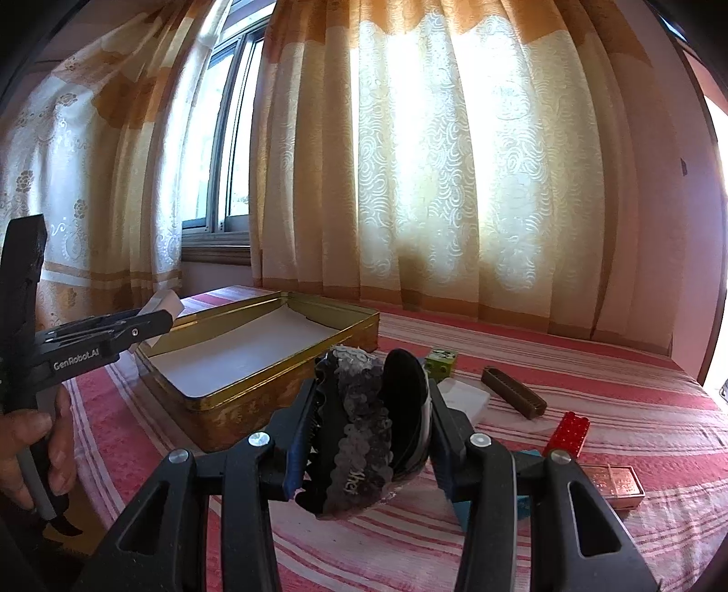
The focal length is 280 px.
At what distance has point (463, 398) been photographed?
23.2cm

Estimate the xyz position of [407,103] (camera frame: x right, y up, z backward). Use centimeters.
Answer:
(8.4, 44.2, -46.2)

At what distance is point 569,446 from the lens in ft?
0.535

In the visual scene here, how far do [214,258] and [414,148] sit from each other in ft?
2.340

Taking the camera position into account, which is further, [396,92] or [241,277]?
[241,277]

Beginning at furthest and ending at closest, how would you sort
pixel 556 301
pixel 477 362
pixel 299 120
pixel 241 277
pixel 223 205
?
pixel 223 205, pixel 241 277, pixel 299 120, pixel 556 301, pixel 477 362

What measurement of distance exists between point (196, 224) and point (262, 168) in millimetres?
505

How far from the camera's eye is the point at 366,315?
1.316ft

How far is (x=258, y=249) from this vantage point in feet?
2.284

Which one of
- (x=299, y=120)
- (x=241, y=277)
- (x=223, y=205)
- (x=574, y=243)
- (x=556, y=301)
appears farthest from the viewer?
(x=223, y=205)

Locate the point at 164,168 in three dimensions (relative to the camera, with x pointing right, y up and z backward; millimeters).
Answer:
(-716, 511, -688)

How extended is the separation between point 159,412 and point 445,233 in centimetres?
51.7

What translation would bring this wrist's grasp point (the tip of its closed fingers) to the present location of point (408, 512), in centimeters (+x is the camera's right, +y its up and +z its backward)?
(2.5, -8.9, -1.4)

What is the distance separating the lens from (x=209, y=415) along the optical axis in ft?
0.538

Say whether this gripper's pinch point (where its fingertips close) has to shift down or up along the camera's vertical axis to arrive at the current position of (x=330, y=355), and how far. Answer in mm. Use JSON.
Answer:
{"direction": "up", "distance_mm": 20}

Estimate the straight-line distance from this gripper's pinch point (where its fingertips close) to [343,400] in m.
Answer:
0.035

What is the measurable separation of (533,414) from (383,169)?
487 millimetres

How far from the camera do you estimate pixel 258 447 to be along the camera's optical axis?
0.227 feet

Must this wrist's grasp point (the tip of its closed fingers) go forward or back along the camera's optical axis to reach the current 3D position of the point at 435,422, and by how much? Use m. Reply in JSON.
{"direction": "back", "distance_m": 0.046}

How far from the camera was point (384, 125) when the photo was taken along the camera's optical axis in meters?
0.477

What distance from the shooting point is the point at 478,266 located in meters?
0.499

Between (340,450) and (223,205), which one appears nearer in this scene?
(340,450)

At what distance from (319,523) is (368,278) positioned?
19.64 inches

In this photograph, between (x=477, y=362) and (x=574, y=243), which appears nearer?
(x=477, y=362)

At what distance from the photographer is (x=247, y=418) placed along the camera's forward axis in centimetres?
19.7

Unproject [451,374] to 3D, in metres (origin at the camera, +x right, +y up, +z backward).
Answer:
(0.092, -0.067, -0.294)

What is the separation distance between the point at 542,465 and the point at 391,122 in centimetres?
61.6
